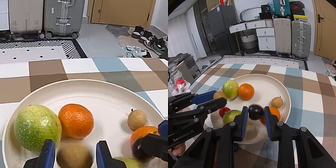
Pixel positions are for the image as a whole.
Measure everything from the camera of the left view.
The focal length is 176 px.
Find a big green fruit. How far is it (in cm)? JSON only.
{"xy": [37, 128], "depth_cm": 18.0}
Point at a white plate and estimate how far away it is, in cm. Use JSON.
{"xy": [109, 92], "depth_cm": 28.6}
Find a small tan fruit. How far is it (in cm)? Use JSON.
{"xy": [136, 119], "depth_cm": 23.4}
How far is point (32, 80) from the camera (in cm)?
32.1
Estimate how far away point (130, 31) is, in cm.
218.5
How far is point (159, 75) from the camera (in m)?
0.393
